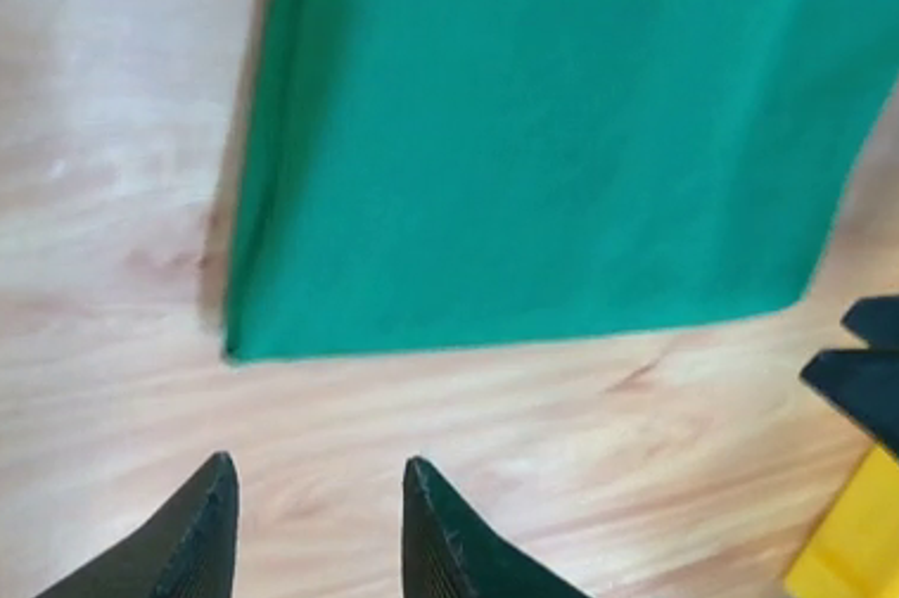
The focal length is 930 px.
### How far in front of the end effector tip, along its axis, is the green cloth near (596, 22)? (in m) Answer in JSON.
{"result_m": 0.136}

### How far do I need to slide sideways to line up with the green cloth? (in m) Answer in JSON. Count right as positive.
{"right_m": 0.070}

